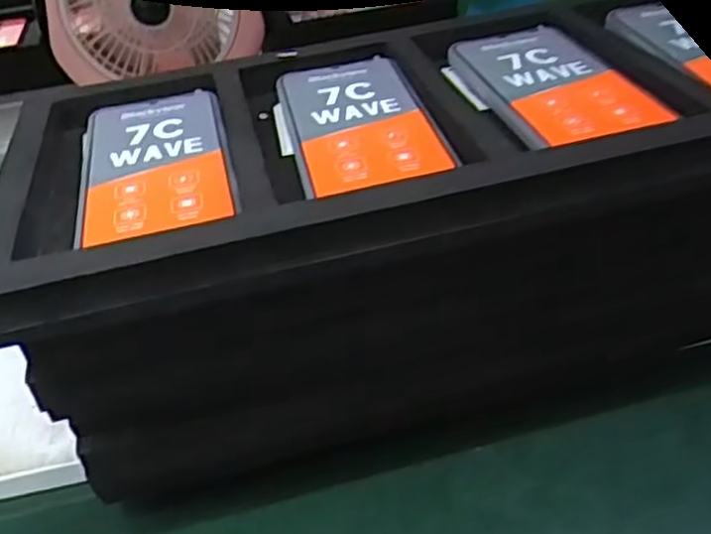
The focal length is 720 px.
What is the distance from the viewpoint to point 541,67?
42.7cm

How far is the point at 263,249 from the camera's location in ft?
1.014

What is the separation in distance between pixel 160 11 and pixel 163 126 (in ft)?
1.365

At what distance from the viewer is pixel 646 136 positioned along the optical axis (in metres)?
0.337

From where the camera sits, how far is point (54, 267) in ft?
0.991

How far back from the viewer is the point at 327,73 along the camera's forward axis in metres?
0.454

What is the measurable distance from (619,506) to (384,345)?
0.589ft

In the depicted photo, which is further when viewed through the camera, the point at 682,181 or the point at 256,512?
the point at 256,512

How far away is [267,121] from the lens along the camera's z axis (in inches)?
17.53

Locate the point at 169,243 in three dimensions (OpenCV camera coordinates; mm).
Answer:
(-80, -10, 308)

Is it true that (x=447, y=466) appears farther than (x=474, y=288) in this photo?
Yes

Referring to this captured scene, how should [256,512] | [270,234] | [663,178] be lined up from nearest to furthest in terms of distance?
[270,234]
[663,178]
[256,512]

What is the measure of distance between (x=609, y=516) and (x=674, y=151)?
0.714 ft

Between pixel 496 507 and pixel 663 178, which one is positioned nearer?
pixel 663 178

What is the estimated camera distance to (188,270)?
0.306 meters

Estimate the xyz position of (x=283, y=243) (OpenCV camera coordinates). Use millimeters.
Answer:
(-31, -10, 310)

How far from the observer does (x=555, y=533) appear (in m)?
0.416

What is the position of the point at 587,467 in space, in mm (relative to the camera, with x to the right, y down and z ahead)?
(140, 120, 431)

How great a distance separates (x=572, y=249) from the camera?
0.365m

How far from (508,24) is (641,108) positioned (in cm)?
14.2

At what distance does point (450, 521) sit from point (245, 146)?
0.247 metres

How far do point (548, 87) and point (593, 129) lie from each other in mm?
57

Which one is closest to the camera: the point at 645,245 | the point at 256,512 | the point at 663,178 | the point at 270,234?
the point at 270,234
